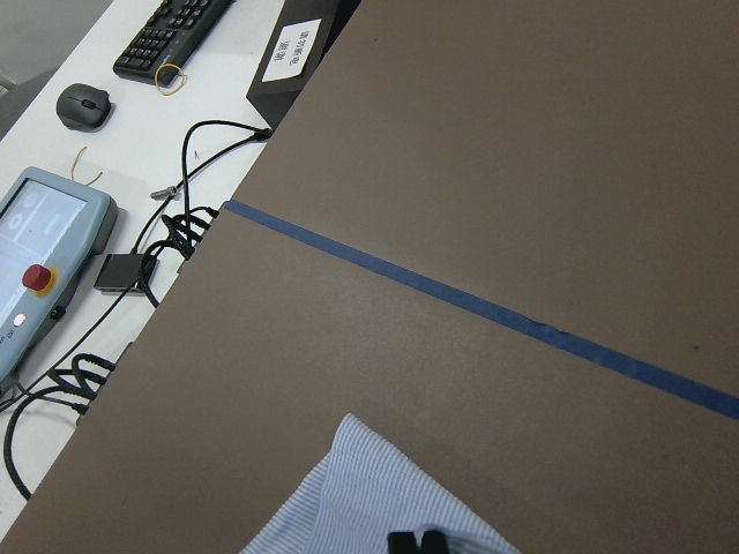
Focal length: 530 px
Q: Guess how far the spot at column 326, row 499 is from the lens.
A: ~0.294 metres.
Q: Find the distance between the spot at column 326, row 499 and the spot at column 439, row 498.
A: ~0.067 metres.
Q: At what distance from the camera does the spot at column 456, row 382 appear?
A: ~0.300 metres.
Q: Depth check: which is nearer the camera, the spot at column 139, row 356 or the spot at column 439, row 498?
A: The spot at column 439, row 498.
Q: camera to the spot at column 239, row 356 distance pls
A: ~0.368 metres.
